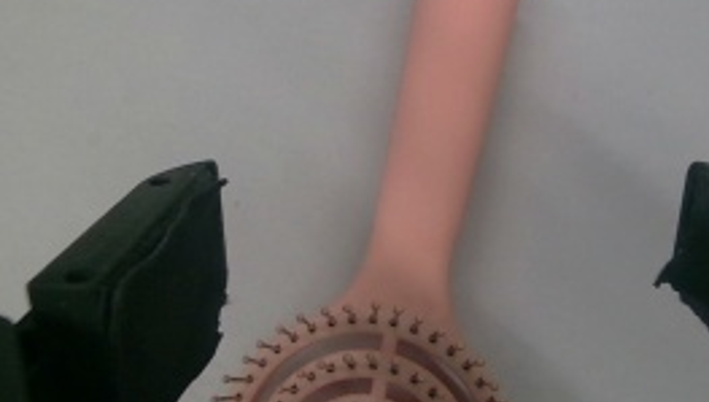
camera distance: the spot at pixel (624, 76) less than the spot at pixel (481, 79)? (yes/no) No.
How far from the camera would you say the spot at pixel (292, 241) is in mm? 166 mm.
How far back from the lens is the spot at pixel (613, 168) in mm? 164 mm.
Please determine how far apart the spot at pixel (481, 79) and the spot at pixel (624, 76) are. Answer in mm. 58 mm.
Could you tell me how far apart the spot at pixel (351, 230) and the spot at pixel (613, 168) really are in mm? 77 mm.
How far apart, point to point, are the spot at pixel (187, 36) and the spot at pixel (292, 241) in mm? 74 mm.
